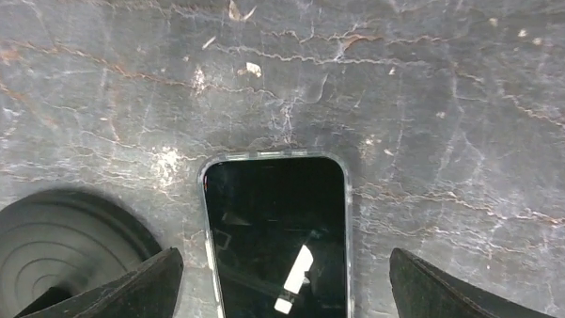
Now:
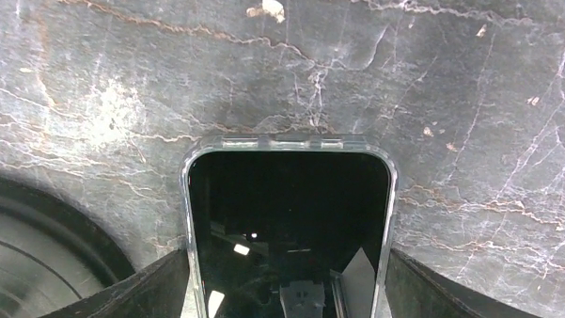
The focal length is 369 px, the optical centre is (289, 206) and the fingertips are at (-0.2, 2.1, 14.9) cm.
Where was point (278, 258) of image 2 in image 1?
[269, 240]
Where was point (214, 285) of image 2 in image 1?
[225, 266]
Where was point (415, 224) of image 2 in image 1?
[373, 214]
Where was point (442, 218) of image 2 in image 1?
[393, 209]
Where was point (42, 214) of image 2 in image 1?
[109, 215]
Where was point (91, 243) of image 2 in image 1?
[138, 235]
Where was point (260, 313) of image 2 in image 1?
[260, 290]
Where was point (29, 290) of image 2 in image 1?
[95, 269]
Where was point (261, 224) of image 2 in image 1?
[255, 214]
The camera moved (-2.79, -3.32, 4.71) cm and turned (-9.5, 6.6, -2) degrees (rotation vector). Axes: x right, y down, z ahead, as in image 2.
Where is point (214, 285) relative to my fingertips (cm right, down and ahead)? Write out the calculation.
In image 1: (225, 266)
Lens distortion: small
Without the rotation = (225, 266) rotated by (9.5, -6.6, 2) degrees = (180, 202)
Disparity in y = 202 - 285 = -83 px
Pixels from centre = 202 - 206 = -4 px
Depth = (focal length · move down - pixels from centre · move ahead) / disparity = (369 · (-3.32) - (-4) · 4.71) / (-83) = (-1225.08 - (-18.84)) / (-83) = -1206.24 / (-83) = 14.5 cm
Right of the camera = (x - centre x) · depth / focal length = (214 - 289) · 14.5 / 369 = -2.9 cm
Down from the camera = (y - centre y) · depth / focal length = (285 - 206) · 14.5 / 369 = 3.1 cm
Offset = (right, down, depth) - fingertips = (-2.9, 3.1, 14.5) - (-0.2, 2.1, 14.9) = (-2.7, 1.0, -0.4) cm
Between the fingers? maybe
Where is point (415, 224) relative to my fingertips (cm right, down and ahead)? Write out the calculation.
In image 1: (373, 214)
Lens distortion: small
Without the rotation = (373, 214) rotated by (9.5, -6.6, 2) degrees = (330, 155)
Disparity in x = 330 - 415 = -85 px
Pixels from centre = 330 - 289 = 41 px
Depth = (focal length · move right - pixels from centre · move ahead) / disparity = (369 · (-2.79) - 41 · 4.71) / (-85) = (-1029.51 - 193.11) / (-85) = -1222.62 / (-85) = 14.4 cm
Right of the camera = (x - centre x) · depth / focal length = (415 - 289) · 14.4 / 369 = 4.9 cm
Down from the camera = (y - centre y) · depth / focal length = (224 - 206) · 14.4 / 369 = 0.7 cm
Offset = (right, down, depth) - fingertips = (4.9, 0.7, 14.4) - (-0.2, 2.1, 14.9) = (5.1, -1.4, -0.5) cm
Between the fingers? no
